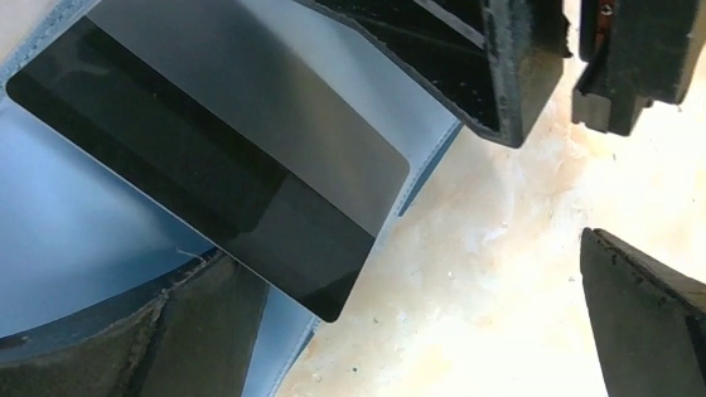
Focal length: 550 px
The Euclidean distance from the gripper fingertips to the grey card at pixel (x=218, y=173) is 0.056 meters.
